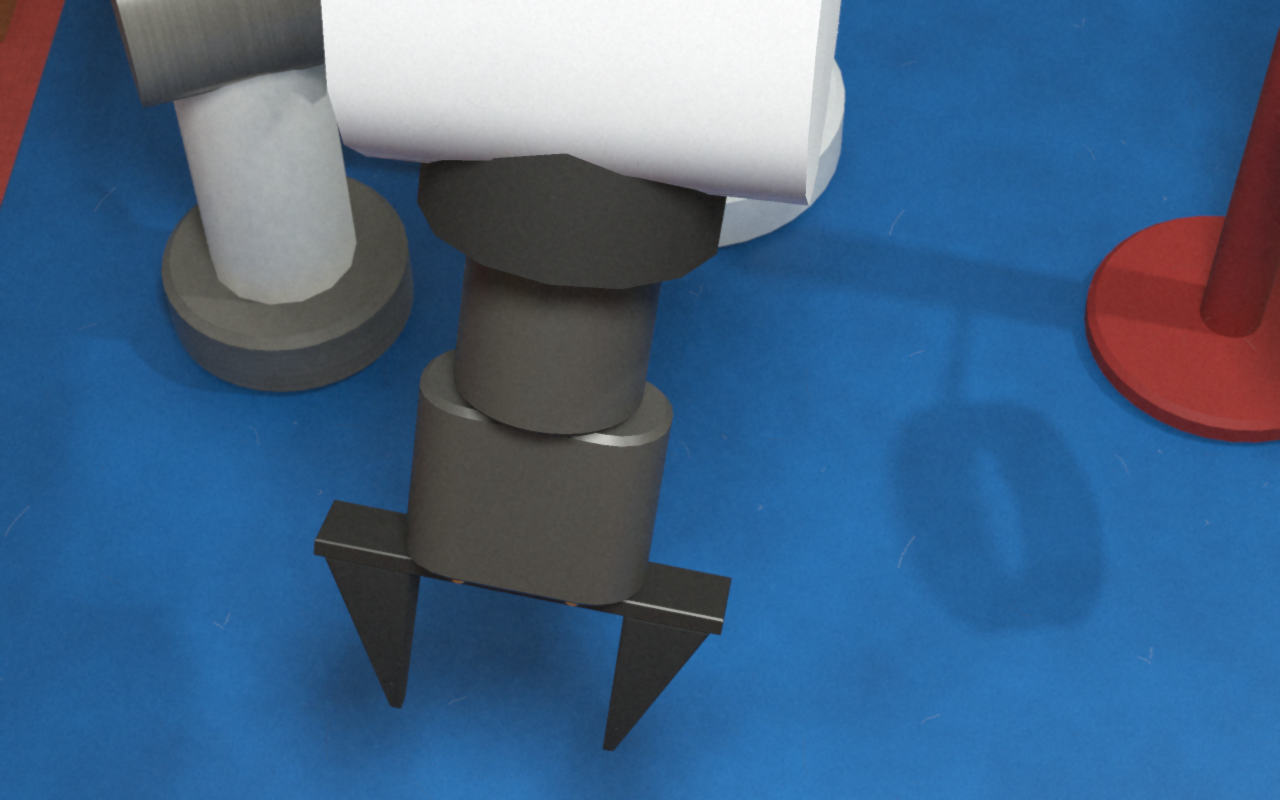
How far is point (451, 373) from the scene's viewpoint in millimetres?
635

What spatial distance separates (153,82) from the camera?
80.8cm

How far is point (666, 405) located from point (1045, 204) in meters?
0.42

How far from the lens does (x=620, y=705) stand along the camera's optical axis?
68.0 cm

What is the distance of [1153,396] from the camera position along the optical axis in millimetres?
924

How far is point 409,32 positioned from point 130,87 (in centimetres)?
57.1

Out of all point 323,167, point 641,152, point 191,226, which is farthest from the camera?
point 191,226

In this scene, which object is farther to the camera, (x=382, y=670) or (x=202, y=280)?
(x=202, y=280)

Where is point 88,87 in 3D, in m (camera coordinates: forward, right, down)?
(1.064, -0.262, -0.149)

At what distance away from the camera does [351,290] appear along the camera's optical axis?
935 millimetres

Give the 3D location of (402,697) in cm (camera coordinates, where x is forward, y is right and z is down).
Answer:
(69.6, -7.4, 9.3)

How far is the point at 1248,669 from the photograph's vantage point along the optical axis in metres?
0.86

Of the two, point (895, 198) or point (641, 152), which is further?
point (895, 198)

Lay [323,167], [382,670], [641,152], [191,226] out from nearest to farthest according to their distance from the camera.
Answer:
[641,152] → [382,670] → [323,167] → [191,226]

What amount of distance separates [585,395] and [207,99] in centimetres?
30.1

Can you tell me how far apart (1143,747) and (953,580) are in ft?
0.33

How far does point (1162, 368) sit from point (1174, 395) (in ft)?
0.05

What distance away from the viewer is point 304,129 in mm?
865

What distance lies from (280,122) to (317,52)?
4.1cm

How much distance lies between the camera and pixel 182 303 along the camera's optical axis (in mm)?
933

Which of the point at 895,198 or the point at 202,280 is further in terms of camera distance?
the point at 895,198

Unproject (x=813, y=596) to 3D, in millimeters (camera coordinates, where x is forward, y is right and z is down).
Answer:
(880, 68, 77)

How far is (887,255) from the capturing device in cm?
99.2
